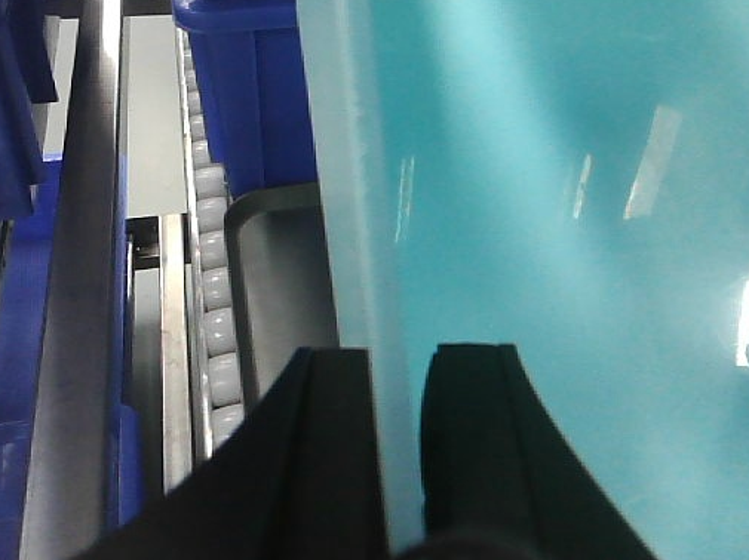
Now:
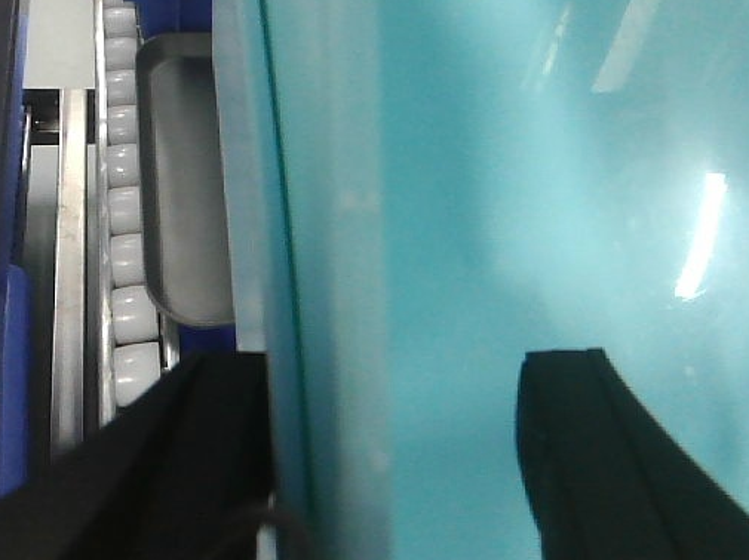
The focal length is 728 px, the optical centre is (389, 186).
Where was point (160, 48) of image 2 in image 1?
[247, 205]
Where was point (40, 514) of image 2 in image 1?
on the gripper
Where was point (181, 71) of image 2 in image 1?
[268, 225]
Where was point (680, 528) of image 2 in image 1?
on the gripper
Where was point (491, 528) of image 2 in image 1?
out of view
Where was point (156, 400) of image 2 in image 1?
on the gripper
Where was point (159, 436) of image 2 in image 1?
on the gripper
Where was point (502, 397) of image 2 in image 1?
out of view
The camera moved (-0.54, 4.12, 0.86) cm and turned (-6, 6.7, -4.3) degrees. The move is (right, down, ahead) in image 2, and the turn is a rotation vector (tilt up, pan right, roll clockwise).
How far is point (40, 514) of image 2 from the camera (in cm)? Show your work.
In image 1: it moves with the camera, so can't triangulate
Depth by eye ≈ 6.7 cm
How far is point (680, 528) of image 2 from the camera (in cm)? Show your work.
In image 1: it moves with the camera, so can't triangulate
Depth by eye ≈ 6.9 cm
